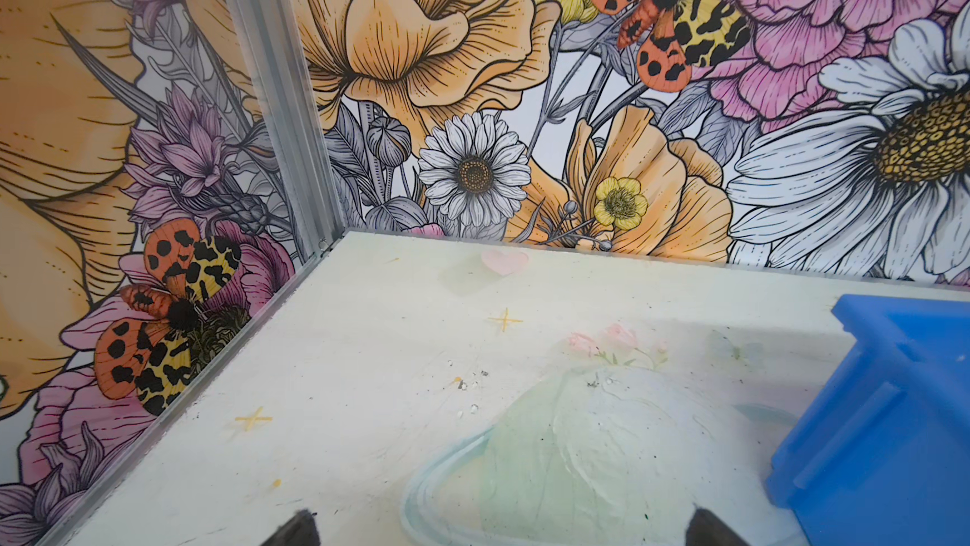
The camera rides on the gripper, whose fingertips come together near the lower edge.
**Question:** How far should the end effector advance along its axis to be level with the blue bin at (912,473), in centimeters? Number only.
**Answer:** 4.6

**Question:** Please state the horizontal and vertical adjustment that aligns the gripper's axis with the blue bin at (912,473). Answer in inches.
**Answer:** 6.5 to the right; 1.2 down

